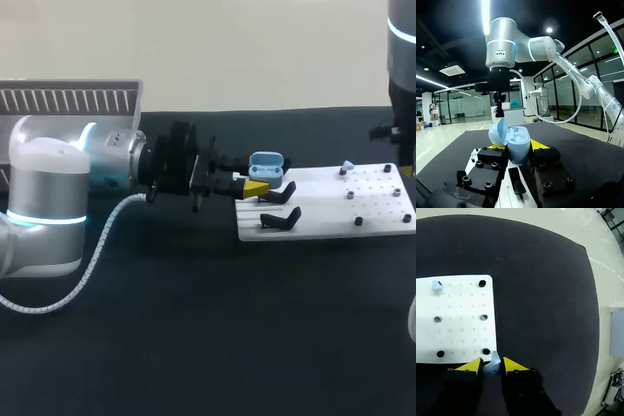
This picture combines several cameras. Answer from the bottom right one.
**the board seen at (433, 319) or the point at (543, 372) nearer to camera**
the board seen at (433, 319)

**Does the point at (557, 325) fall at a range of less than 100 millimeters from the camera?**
no

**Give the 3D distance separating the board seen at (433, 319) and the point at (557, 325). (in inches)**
10 inches

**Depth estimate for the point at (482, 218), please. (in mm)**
239 millimeters

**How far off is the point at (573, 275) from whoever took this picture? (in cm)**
33 centimeters

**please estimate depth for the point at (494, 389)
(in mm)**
206 millimeters

